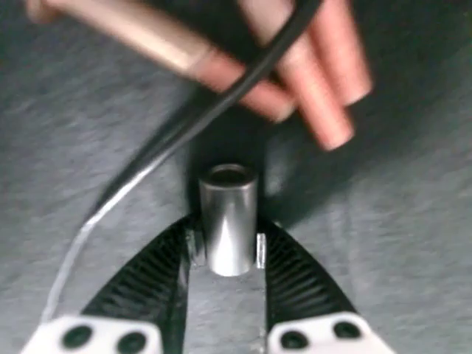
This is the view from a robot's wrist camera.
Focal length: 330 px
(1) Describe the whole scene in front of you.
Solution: Two black ribbed gripper fingers with white bases sit on either side of a shiny silver metal cylinder. Beyond it, several copper-coloured rods lie at the top of the view, and a thin dark cable curves across a dark grey surface.
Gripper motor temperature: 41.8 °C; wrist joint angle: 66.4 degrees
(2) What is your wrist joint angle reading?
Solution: My wrist joint angle reads 66.4 degrees.
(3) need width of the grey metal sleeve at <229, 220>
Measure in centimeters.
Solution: 1.9 centimeters.
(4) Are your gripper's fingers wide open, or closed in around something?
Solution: Closed in around something
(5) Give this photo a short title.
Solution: Gripper at work on a dark surface
